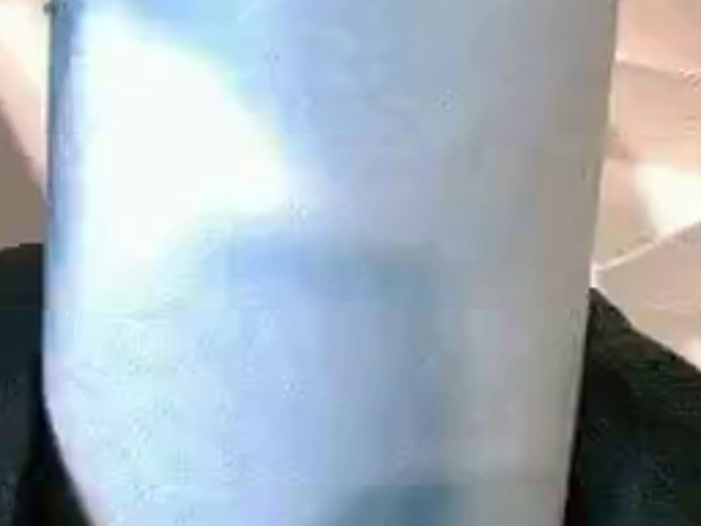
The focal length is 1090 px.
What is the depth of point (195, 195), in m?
0.071
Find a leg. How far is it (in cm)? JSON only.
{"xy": [332, 171], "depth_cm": 6.9}
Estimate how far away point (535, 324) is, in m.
0.073
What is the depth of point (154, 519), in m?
0.074
